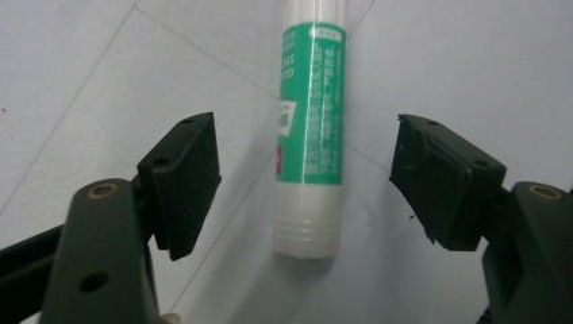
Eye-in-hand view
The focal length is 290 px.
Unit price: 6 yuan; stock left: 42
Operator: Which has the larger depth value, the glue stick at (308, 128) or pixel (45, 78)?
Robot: pixel (45, 78)
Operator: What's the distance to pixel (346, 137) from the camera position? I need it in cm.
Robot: 12.5
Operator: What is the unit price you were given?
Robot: The unit price is 6 yuan.
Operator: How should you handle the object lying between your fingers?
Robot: Close both fingers evenly around its sides and lift it gently without squeezing too hard.
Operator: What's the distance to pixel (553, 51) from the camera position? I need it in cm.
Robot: 11.9
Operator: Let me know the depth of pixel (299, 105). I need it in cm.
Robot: 10.4
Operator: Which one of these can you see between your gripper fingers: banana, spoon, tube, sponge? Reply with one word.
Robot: Tube
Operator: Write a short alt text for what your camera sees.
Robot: Two dark gripper fingers sit open on either side of a white cylinder with a green label, on a pale surface marked with thin lines.
